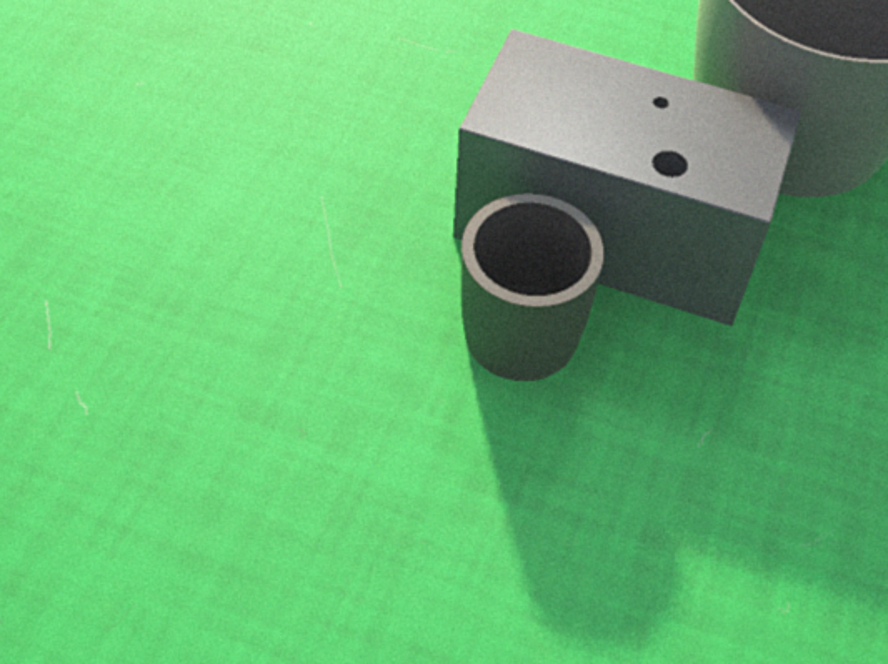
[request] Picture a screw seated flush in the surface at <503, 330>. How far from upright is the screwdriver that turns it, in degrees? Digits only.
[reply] 89
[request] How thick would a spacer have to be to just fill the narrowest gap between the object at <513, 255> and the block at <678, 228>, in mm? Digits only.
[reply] 8
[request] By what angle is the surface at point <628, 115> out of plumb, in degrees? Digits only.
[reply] 90
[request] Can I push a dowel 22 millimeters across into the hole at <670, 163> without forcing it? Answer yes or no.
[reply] No
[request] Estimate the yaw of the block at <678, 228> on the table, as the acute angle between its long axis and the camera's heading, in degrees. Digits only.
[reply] 71
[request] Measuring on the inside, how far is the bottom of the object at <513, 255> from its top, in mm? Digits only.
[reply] 44
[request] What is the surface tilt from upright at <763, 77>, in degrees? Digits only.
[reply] 3
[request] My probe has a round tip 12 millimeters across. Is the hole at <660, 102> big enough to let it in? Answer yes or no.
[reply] No
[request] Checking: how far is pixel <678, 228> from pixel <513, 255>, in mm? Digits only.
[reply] 59
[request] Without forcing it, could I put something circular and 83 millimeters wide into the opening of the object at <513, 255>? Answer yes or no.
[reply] No
